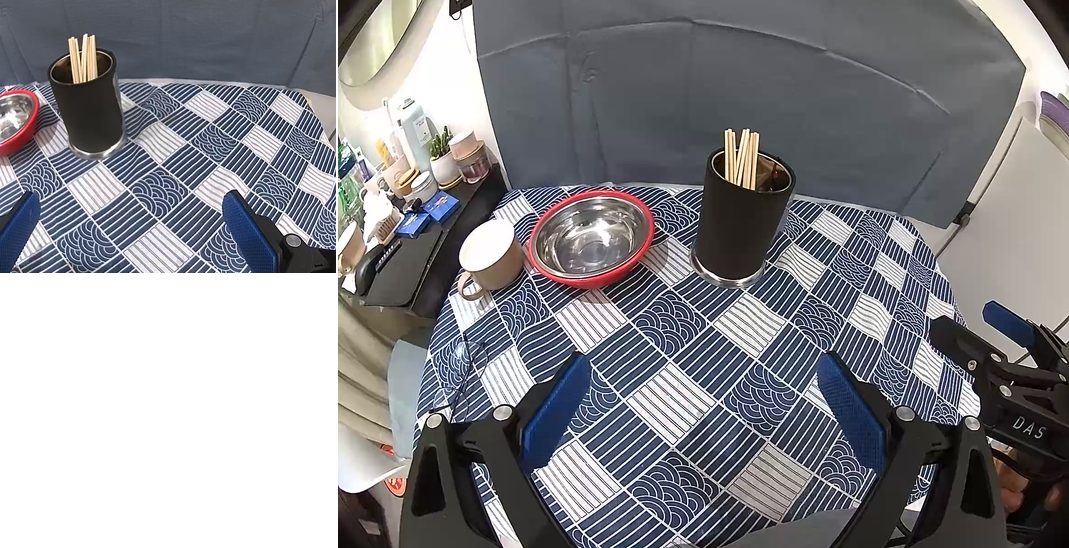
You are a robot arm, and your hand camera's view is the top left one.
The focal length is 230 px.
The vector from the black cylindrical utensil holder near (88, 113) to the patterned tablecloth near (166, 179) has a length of 16.6 cm.
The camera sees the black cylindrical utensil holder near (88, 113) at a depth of 32.3 cm.
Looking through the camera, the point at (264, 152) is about 42.4 cm away.
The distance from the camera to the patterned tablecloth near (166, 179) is 37.7 cm.
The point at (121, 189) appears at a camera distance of 35.6 cm.
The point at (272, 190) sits 37.1 cm from the camera.
